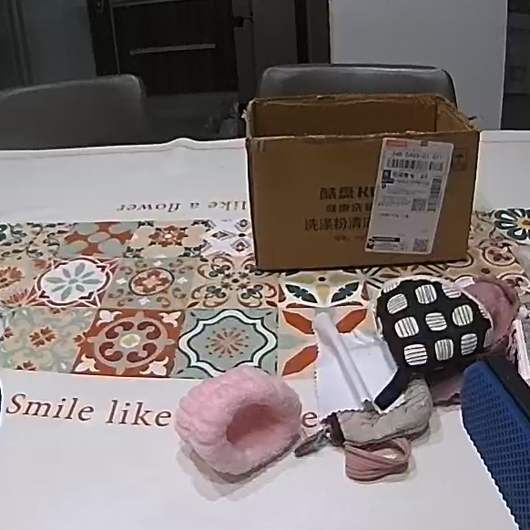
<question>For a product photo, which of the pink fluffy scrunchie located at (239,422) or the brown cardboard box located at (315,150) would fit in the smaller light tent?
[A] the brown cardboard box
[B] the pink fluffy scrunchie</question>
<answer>B</answer>
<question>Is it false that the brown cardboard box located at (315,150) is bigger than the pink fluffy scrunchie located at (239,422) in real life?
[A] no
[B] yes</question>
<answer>A</answer>
